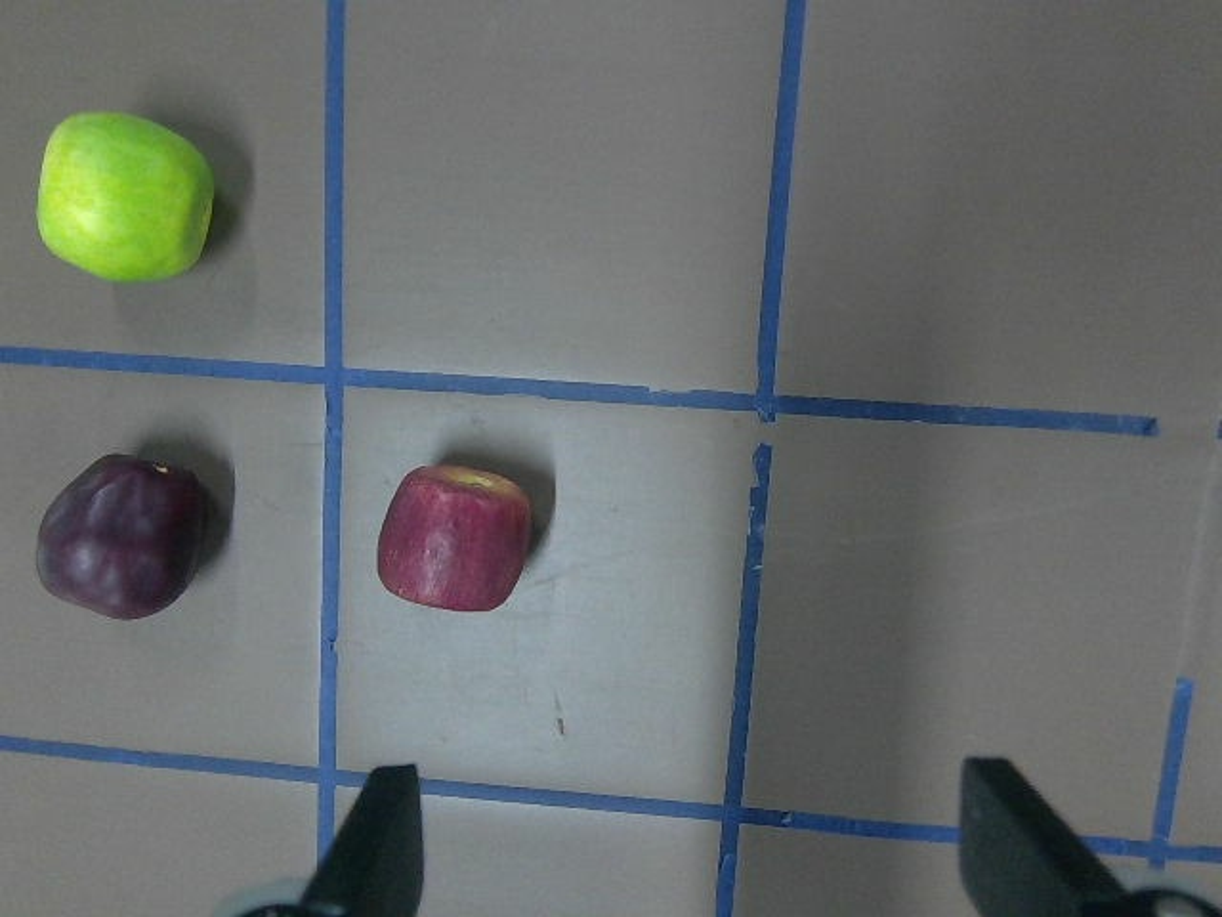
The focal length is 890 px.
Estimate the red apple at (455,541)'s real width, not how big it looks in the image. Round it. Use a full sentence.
Width-wise, the red apple at (455,541) comes in at 3 inches.
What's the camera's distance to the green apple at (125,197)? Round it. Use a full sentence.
In this image, the depth of the green apple at (125,197) is roughly 17 inches.
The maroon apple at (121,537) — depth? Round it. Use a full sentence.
The maroon apple at (121,537) is at a depth of 18 inches.
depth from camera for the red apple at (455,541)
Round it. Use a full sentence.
In camera coordinates, the red apple at (455,541) has a depth of 17 inches.
